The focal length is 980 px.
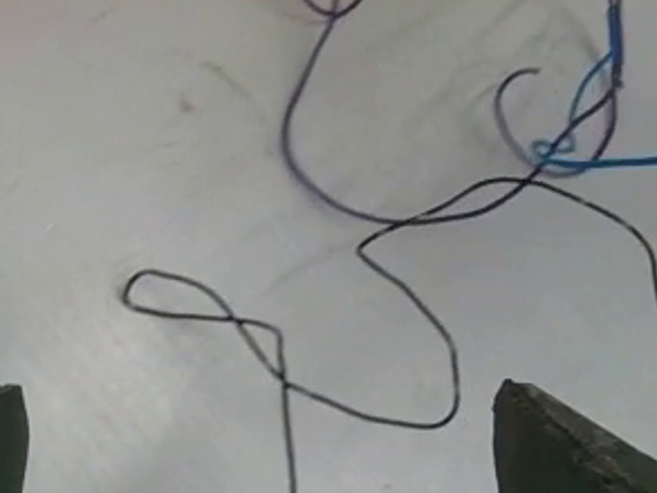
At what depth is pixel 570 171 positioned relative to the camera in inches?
13.73

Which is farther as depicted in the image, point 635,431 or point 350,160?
point 635,431

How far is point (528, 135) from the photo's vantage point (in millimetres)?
344

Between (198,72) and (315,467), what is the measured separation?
0.410 ft

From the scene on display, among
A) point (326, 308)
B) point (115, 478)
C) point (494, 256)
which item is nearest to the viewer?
point (115, 478)

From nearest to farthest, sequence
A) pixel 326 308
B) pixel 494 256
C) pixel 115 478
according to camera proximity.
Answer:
pixel 115 478 → pixel 326 308 → pixel 494 256

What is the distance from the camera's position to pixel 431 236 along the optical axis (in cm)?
32.0

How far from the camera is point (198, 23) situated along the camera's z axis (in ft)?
0.986

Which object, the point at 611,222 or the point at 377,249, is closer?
the point at 377,249

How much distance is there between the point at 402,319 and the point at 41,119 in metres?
0.126

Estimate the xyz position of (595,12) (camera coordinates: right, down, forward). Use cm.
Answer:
(9.7, -8.6, 36.8)

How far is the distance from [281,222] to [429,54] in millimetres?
83

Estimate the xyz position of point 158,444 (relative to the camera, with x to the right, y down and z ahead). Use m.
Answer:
(-0.049, 0.056, 0.268)

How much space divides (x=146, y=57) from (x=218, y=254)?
0.064m

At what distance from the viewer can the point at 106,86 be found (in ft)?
0.932

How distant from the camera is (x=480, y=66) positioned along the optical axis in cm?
34.2

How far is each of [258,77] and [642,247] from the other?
153 mm

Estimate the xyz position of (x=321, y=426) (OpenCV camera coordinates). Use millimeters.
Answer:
(-3, 55, 290)

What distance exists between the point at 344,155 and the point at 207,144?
4.6 cm

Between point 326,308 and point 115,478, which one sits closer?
point 115,478

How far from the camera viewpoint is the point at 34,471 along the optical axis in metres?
0.252

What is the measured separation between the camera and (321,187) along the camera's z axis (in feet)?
1.006

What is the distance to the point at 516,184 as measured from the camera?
33.8cm
